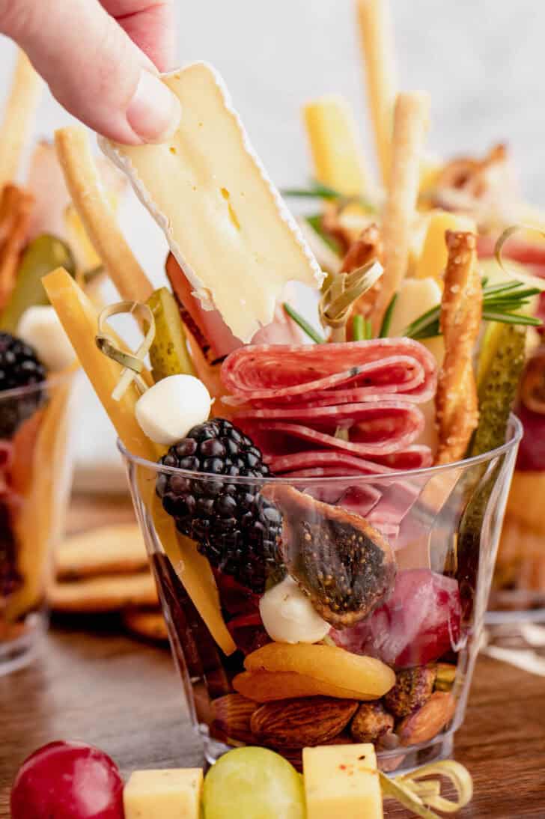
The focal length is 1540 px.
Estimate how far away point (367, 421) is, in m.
0.320
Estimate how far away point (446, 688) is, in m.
0.326
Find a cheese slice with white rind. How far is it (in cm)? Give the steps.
Position in the image: (218, 205)
Edges: (162, 77), (270, 320)
Size in the image = sqrt((270 - 162)**2 + (320 - 77)**2) = 266 px
Real size ~ 5.5 cm
Distance = focal length * real size / size in the image = 1540 * 5.5 / 266 = 31.8 cm
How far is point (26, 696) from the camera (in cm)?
38.6
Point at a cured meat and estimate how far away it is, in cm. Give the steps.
Position in the image: (333, 406)
Edges: (223, 399), (421, 412)
Size in the image = sqrt((421 - 223)**2 + (412 - 399)**2) = 198 px
Real size ~ 4.1 cm
Distance = focal length * real size / size in the image = 1540 * 4.1 / 198 = 31.9 cm
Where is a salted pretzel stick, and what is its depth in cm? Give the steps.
Position in the image: (458, 348)
Edges: (450, 463), (463, 232)
Size in the image = sqrt((463 - 450)**2 + (463 - 232)**2) = 231 px
Real size ~ 5.0 cm
Distance = focal length * real size / size in the image = 1540 * 5.0 / 231 = 33.3 cm
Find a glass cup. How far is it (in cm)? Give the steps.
Position in the image: (345, 609)
Edges: (162, 602), (486, 599)
Size in the image = sqrt((486 - 162)**2 + (602 - 599)**2) = 324 px
Real size ~ 6.6 cm
Distance = focal length * real size / size in the image = 1540 * 6.6 / 324 = 31.4 cm
